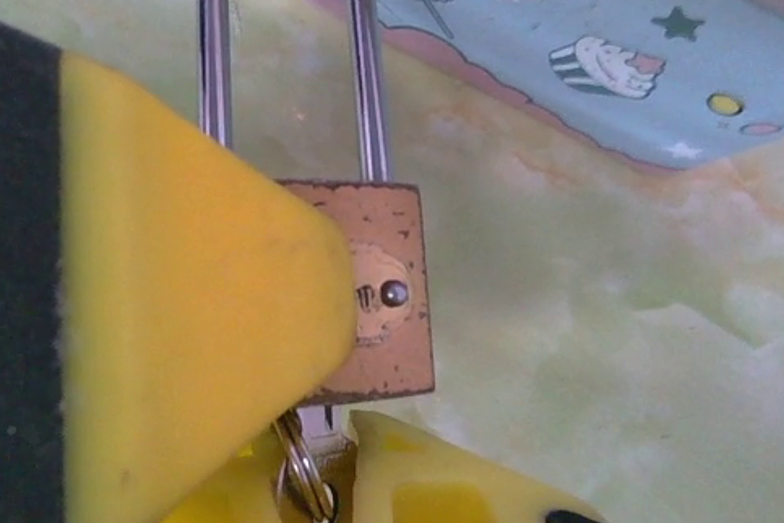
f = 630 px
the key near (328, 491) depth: 2.9 inches.
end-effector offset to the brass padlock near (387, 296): Right by 0.3 inches / up by 1.2 inches / back by 0.3 inches.
